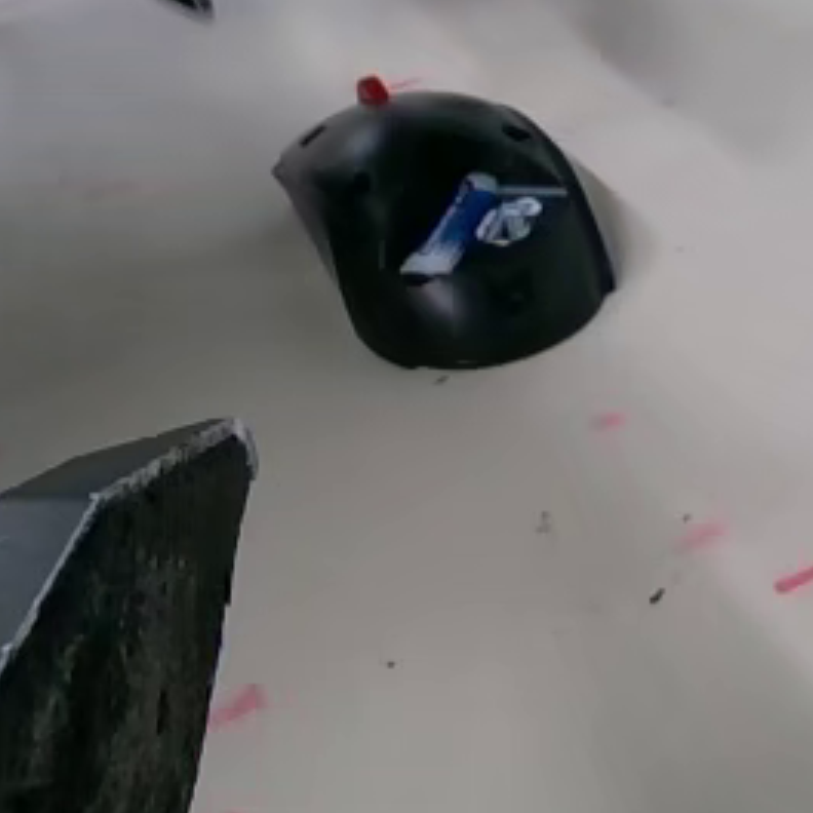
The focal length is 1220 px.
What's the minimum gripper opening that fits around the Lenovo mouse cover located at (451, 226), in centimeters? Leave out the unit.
5.6
